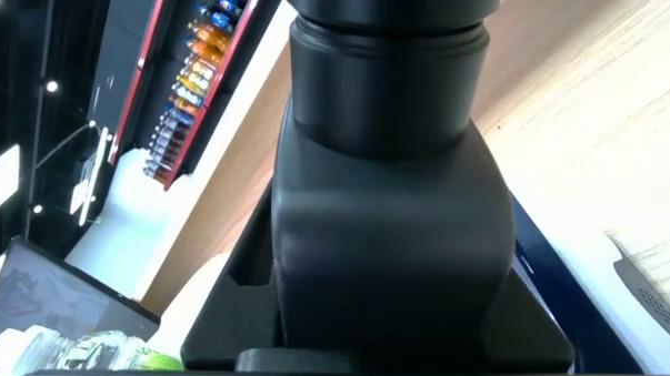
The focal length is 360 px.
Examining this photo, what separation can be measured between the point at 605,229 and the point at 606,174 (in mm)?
31

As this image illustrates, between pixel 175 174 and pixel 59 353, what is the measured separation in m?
2.20

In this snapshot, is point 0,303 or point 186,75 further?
point 186,75

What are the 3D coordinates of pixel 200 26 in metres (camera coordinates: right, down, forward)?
(-0.689, -0.831, 1.843)

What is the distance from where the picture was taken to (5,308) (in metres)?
0.60

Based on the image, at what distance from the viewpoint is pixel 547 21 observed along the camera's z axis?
0.29 meters

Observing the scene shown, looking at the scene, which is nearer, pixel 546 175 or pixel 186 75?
pixel 546 175

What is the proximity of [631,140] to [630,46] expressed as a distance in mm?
67

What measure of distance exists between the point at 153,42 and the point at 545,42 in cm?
207.2

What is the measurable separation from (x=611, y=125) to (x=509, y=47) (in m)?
0.15

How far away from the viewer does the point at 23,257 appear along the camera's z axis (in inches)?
22.24

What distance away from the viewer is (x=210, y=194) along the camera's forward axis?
0.40m

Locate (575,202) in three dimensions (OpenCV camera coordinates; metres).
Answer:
(0.132, 0.008, 0.201)

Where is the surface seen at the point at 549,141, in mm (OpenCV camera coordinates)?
(138, -30, 235)

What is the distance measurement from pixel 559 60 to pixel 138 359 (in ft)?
1.29

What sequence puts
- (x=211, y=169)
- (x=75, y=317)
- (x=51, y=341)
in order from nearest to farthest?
(x=51, y=341) → (x=211, y=169) → (x=75, y=317)

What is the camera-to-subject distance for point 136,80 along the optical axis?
1.99 meters

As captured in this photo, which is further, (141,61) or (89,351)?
(141,61)

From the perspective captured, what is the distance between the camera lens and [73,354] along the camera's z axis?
265 millimetres

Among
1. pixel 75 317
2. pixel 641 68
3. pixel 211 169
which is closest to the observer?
pixel 641 68

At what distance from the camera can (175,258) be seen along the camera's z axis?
0.52m

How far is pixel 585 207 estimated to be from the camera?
0.636ft

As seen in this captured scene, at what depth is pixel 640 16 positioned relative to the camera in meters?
0.22
